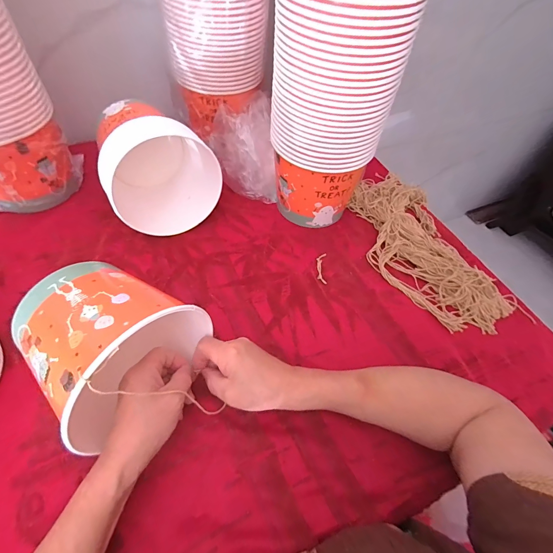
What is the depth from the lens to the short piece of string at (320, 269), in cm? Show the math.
Edges: (324, 253), (324, 284)
Actual size across the line of sight: about 5.1 cm
Apparent size = 284 - 253 = 31 px
Focal length: about 310 px
Depth = focal length * actual size / apparent size = 310 * 5.1 / 31 = 51.0 cm
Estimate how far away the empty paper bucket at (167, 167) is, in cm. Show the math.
Edges: (149, 104), (149, 235)
Actual size across the line of sight: about 21.5 cm
Apparent size = 235 - 104 = 131 px
Depth = focal length * actual size / apparent size = 310 * 21.5 / 131 = 50.9 cm
